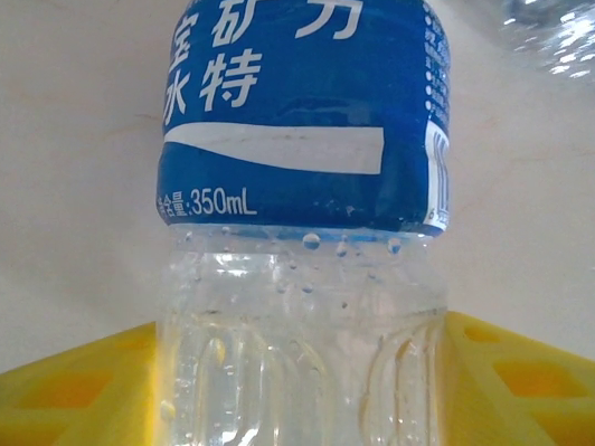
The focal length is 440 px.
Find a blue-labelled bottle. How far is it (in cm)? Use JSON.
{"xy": [302, 188], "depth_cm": 6.6}
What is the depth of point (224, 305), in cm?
7.0
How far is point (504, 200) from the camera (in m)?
0.154
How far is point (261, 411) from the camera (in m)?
0.068
